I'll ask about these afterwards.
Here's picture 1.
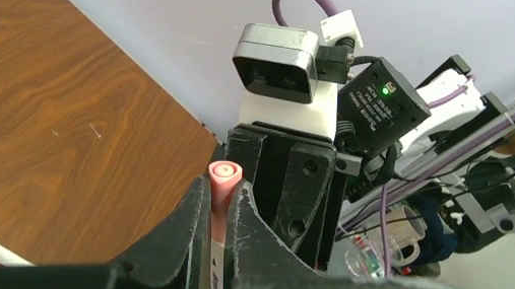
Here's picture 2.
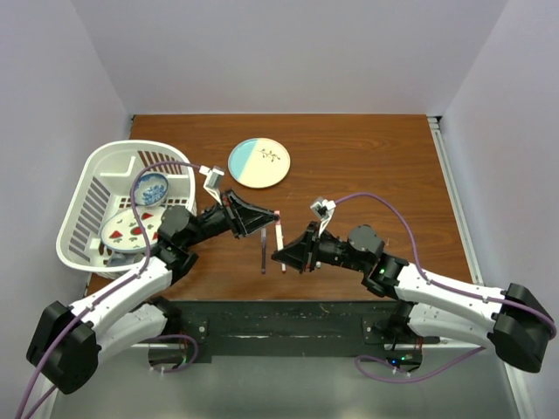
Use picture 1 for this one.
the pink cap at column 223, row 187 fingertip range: 0.5 inches
